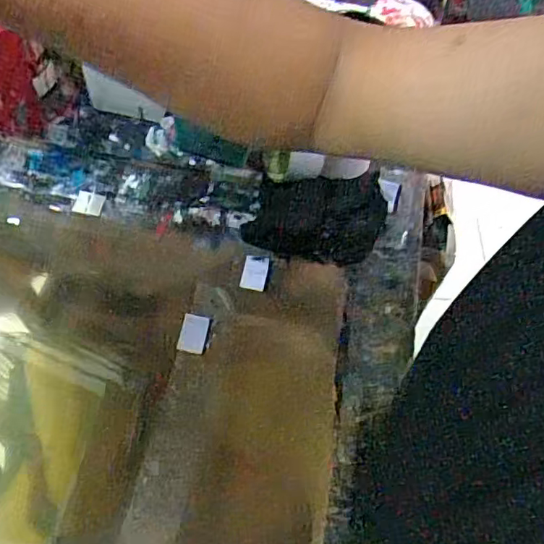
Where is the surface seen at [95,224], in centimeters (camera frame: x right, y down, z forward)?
(-20.8, -5.6, 64.8)

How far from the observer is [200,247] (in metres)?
0.643

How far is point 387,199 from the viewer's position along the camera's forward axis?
0.672m

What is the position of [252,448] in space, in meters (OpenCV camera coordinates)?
(-0.019, 0.171, 0.531)

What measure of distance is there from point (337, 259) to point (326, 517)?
0.282 meters

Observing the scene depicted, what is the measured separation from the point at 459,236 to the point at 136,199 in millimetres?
453

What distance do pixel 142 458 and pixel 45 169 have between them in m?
0.373

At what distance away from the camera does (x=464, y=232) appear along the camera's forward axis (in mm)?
785

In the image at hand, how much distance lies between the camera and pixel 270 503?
50.7 centimetres

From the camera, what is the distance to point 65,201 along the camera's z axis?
0.661 m

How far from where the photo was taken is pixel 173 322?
584 mm

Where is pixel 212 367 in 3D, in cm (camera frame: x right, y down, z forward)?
(-6.1, 9.8, 56.7)

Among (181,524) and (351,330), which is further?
(351,330)

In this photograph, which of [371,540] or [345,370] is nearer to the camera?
[371,540]

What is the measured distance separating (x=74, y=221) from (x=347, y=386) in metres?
0.369

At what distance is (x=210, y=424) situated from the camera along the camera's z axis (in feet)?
1.774

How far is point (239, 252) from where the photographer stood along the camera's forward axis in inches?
25.02

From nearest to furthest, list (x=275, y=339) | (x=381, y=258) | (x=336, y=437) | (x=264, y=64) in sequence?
(x=264, y=64) → (x=336, y=437) → (x=275, y=339) → (x=381, y=258)

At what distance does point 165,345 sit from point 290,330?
0.133m

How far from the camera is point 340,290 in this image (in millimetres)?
624

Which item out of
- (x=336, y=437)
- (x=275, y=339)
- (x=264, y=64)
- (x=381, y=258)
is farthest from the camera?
(x=381, y=258)

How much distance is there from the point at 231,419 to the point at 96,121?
15.60 inches
